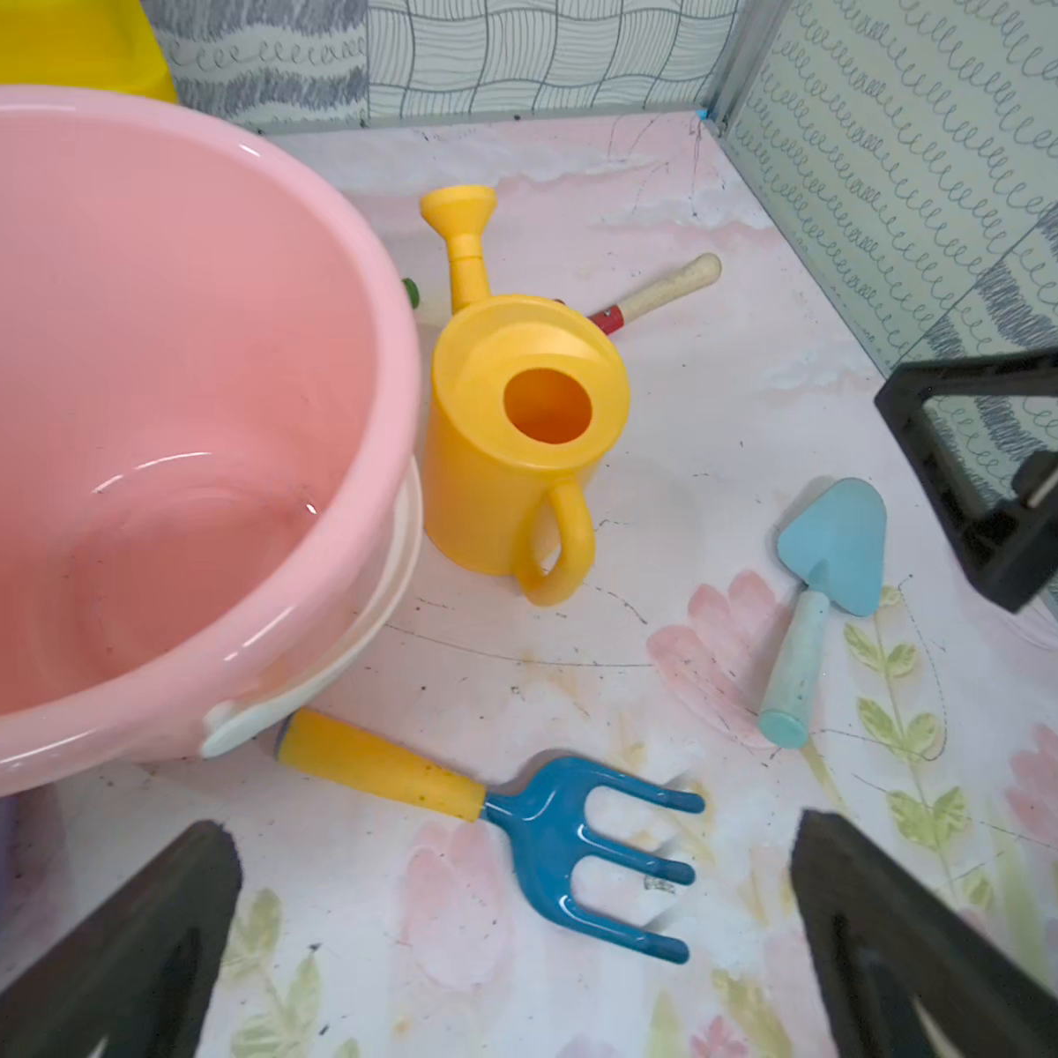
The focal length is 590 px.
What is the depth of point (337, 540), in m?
0.156
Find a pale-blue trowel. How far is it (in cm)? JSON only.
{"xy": [835, 538], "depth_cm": 40.6}
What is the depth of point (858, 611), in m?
0.389
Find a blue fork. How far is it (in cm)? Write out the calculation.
Pixel: (335, 751)
Edge pixels: (276, 749), (693, 881)
Apparent size = √((693 - 276)² + (881 - 749)²) = 437 px
Actual size ≈ 20.9 cm
Distance from the camera = focal length · actual size / apparent size = 590 · 20.9 / 437 = 28.2 cm
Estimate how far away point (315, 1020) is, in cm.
25.5
